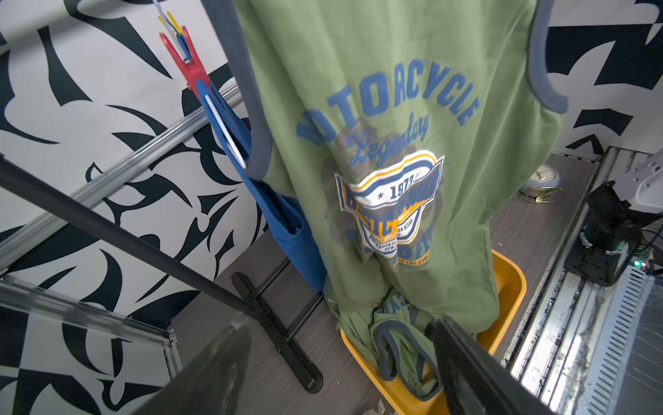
Distance of the spot at pixel x=548, y=369 from the lens in cm? Digits only. 42.4
How much deeper does the spot at pixel x=101, y=277 sit in the image than the spot at pixel x=378, y=250 in cm? Digits only. 27.7
Which is closer: the spot at pixel x=157, y=381, the spot at pixel x=474, y=382? spot at pixel x=474, y=382
does the spot at pixel x=78, y=126 exceed 90 centimeters in distance from the camera
Write 1 for yes and 0 for no. 0
How far is the spot at pixel x=397, y=366 from the spot at pixel x=548, y=369 in cm? Digits only. 26.9
I want to know how far the spot at pixel x=474, y=382 is from the spot at pixel x=101, y=277. Give it in cm. Digits only. 79.3
Say the depth of the spot at pixel x=397, y=366. Give it in cm. Digits only. 45.1
